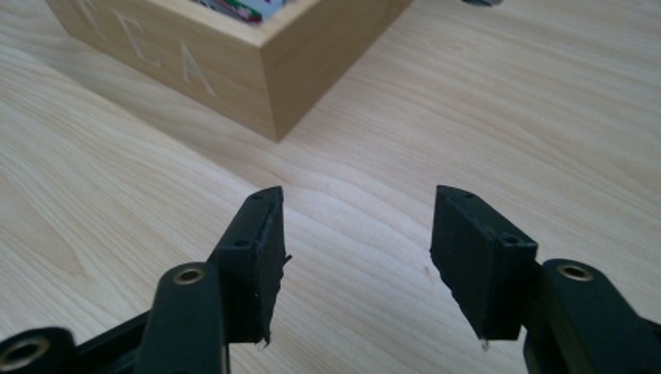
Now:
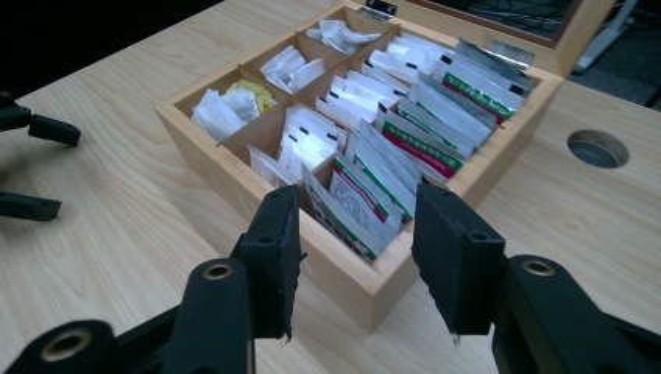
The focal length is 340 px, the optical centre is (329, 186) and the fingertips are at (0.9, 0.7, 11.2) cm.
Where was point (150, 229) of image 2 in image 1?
[27, 92]
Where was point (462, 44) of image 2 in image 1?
out of view
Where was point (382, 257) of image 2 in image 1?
[269, 22]
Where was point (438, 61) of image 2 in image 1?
out of view
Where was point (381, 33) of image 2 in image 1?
out of view
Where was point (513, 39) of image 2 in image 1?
out of view
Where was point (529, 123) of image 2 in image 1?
out of view
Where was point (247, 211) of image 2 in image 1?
[142, 57]
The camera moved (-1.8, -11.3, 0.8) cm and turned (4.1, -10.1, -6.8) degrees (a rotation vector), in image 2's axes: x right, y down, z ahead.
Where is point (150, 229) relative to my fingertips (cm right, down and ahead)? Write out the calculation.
Match in image 1: (27, 92)
Lens distortion: small
Without the rotation = (27, 92) rotated by (-4.1, 10.1, 6.8) degrees = (134, 100)
Shift in y = 100 − 229 = -129 px
Pixels from centre = 100 − 186 = -86 px
Depth = (focal length × move down − pixels from centre × move ahead) ÷ shift = (340 × (-11.3) − (-86) × 0.8) ÷ (-129) = (-3842 − (-68.8)) ÷ (-129) = -3773.2 ÷ (-129) = 29.2 cm
Right of the camera = (x − centre x) × depth ÷ focal length = (150 − 329) × 29.2 ÷ 340 = -15.4 cm
Down from the camera = (y − centre y) × depth ÷ focal length = (229 − 186) × 29.2 ÷ 340 = 3.7 cm
Offset = (right, down, depth) − fingertips = (-15.4, 3.7, 29.2) − (0.9, 0.7, 11.2) = (-16.3, 3.0, 18.0) cm
Between the fingers? no
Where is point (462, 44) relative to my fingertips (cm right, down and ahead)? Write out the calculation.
Match in image 1: out of view, so can't triangulate
Estimated depth ≈ 27.1 cm
Right of the camera = (x − centre x) × depth ÷ focal length = (462 − 329) × 27.1 ÷ 340 = 10.6 cm
Down from the camera = (y − centre y) × depth ÷ focal length = (44 − 186) × 27.1 ÷ 340 = -11.3 cm
Offset = (right, down, depth) − fingertips = (10.6, -11.3, 27.1) − (0.9, 0.7, 11.2) = (9.7, -12.0, 15.9) cm
Between the fingers? no
